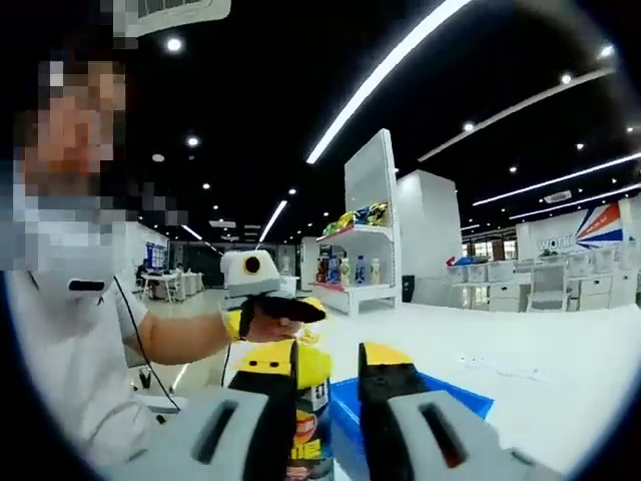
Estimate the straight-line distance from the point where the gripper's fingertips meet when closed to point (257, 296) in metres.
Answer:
0.185

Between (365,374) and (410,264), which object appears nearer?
(365,374)

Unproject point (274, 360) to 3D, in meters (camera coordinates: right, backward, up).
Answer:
(-0.025, -0.082, -0.053)

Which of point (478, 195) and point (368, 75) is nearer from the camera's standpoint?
point (368, 75)

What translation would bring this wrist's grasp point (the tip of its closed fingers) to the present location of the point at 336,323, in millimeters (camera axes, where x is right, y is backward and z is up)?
(13, -883, -356)

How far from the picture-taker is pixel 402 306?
52.94 inches

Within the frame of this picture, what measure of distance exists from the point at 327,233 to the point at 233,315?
4.996 feet

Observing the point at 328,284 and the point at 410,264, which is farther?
the point at 410,264

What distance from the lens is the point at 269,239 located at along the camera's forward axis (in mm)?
6186

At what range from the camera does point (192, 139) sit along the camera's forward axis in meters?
2.413

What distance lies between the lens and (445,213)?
314.6 centimetres

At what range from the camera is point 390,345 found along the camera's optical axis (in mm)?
650

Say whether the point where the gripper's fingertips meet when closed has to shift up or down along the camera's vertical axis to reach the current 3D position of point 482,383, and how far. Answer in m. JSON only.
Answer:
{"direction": "down", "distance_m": 0.252}

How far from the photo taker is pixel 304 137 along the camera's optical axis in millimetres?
2761

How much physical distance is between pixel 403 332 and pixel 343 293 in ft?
1.693

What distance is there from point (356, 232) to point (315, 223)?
4576 mm

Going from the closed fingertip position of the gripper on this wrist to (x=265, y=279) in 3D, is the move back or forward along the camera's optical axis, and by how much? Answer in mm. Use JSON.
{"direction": "forward", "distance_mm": 162}

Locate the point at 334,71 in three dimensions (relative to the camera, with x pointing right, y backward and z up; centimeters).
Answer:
(2.7, -163.0, 171.9)

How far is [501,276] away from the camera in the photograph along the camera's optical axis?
187.2cm

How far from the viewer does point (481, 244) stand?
220.50 inches

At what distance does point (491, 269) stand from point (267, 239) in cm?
572.9

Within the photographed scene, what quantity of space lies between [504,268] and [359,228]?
198.9 cm

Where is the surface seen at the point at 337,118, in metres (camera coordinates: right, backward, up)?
(0.060, -1.966, 1.298)

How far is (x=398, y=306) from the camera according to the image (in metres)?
1.298

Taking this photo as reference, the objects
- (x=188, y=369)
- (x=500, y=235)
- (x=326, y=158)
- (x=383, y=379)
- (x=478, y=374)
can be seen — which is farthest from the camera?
(x=500, y=235)

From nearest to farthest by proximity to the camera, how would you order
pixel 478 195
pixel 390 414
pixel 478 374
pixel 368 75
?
pixel 390 414 → pixel 478 374 → pixel 368 75 → pixel 478 195

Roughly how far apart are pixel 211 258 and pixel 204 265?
12.77 inches
